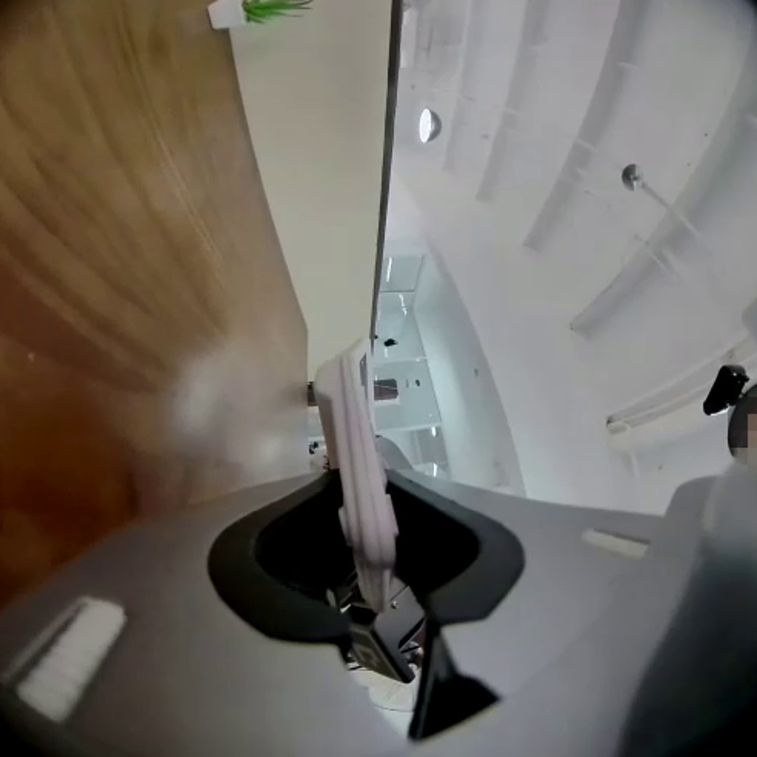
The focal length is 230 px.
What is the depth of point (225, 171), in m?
0.241
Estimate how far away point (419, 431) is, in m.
3.966
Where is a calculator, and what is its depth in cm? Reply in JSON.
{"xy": [360, 463], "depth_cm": 9.0}
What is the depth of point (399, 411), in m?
3.842
